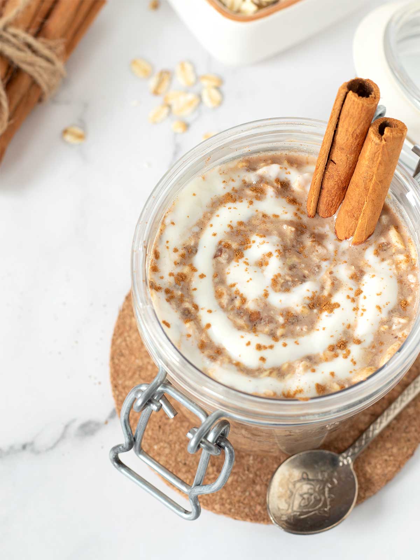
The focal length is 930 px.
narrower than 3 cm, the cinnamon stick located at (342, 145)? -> Yep
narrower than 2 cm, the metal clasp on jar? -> Nope
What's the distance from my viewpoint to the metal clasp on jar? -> Roughly 29.4 cm
